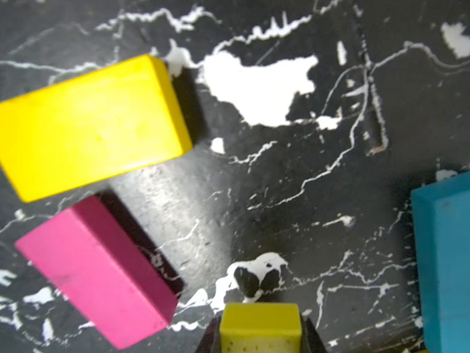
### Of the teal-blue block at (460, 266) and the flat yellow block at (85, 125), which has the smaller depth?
the flat yellow block

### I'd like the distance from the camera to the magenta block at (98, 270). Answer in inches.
3.7 inches

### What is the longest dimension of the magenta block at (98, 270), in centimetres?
6.0 centimetres

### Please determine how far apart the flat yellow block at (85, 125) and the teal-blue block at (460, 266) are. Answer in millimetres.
152 millimetres

